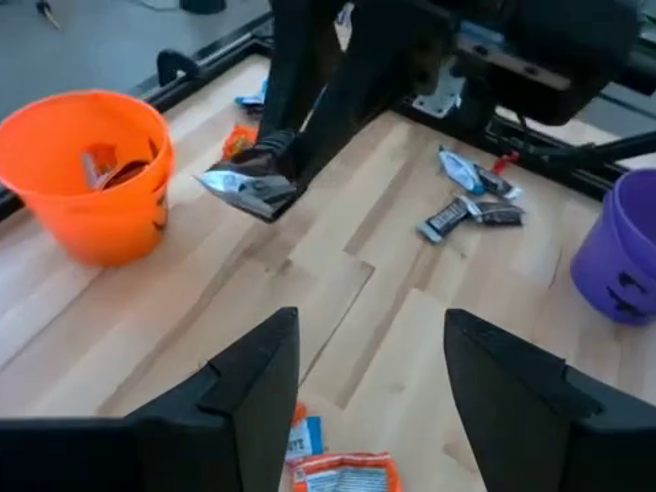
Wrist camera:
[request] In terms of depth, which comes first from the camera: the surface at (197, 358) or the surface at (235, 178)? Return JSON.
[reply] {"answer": "surface at (235, 178)"}
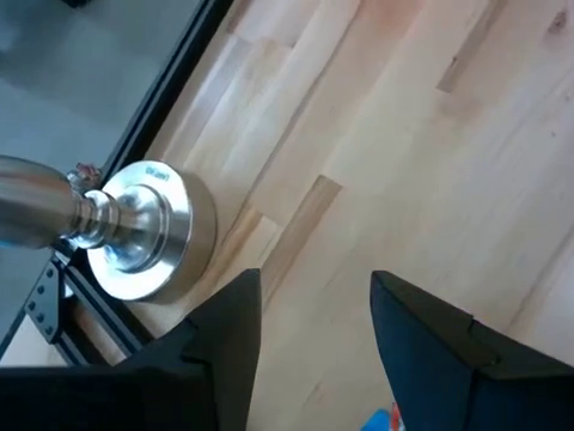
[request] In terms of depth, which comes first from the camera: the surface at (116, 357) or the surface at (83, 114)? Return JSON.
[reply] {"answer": "surface at (116, 357)"}
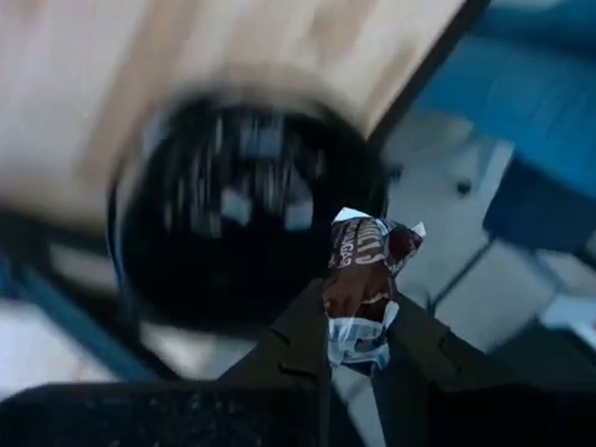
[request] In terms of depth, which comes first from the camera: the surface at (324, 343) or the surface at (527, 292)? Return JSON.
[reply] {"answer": "surface at (324, 343)"}
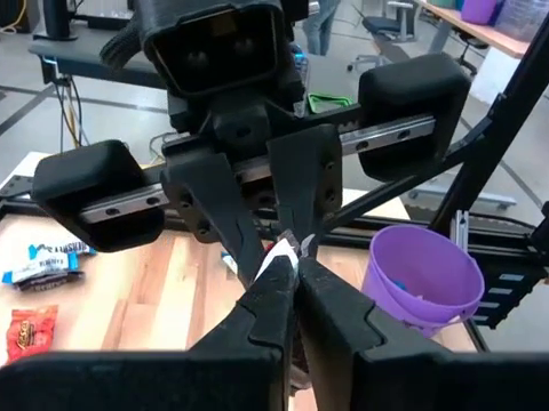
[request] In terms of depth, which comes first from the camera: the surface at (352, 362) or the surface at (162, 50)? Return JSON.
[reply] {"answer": "surface at (352, 362)"}
